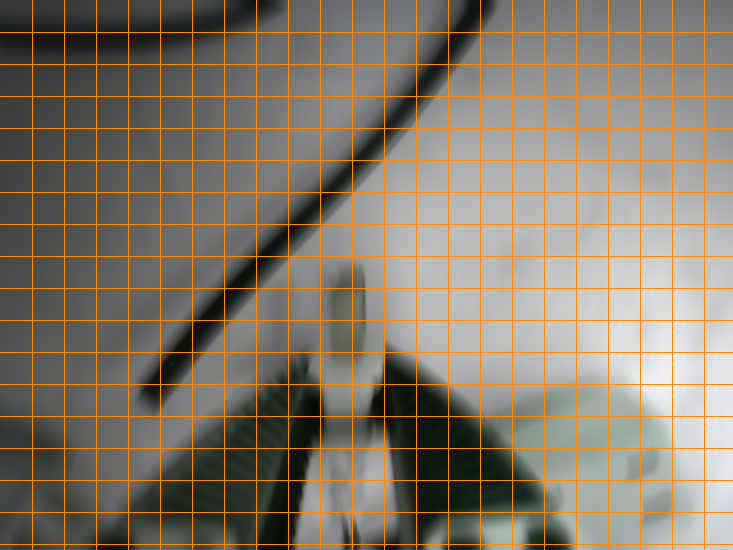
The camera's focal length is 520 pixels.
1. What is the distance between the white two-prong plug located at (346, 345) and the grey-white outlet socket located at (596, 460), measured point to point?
That's roughly 0.063 m.
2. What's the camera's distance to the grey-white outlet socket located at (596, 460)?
Approximately 0.118 m.
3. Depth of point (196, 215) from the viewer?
I'd say 0.106 m.
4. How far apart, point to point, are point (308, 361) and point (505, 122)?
Just about 0.065 m.
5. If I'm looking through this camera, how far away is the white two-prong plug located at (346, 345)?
I'd say 0.109 m.
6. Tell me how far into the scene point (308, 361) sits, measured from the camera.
Looks like 0.110 m.
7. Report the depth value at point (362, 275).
0.114 m.
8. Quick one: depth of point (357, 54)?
Around 0.102 m.
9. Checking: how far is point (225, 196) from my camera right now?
The depth is 0.106 m.
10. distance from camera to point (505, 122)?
Estimated at 0.107 m.
